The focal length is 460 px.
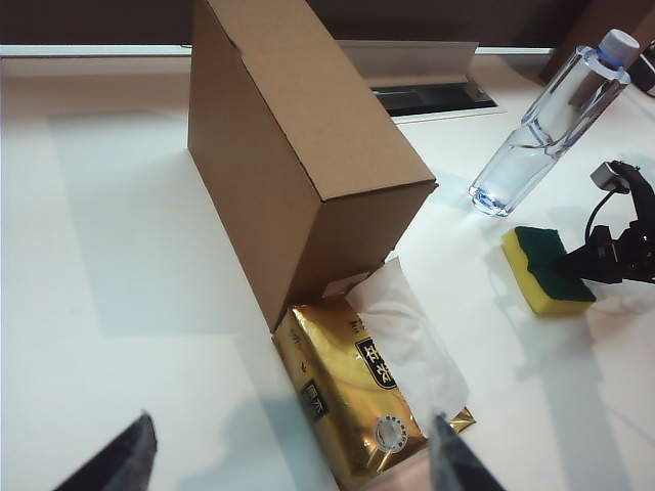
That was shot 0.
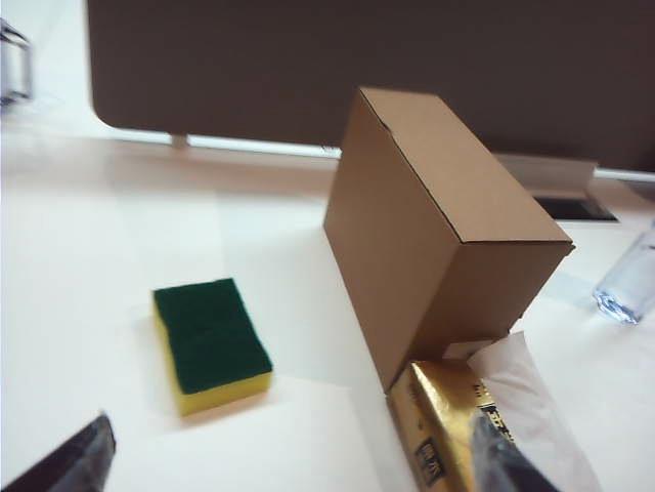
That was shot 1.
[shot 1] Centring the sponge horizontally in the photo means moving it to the right.
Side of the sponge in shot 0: right.
